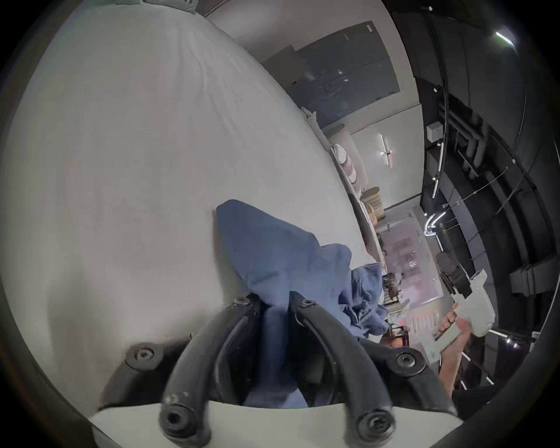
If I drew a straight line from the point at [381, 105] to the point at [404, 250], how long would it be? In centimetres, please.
Approx. 560.4 centimetres
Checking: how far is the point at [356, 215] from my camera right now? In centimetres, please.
Approx. 189.9 centimetres
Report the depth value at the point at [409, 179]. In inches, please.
Approx. 153.8 inches
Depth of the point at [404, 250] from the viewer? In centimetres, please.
Approx. 545.2 centimetres
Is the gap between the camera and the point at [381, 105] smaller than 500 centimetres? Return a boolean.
True
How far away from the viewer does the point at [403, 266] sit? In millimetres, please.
Approx. 5376 millimetres
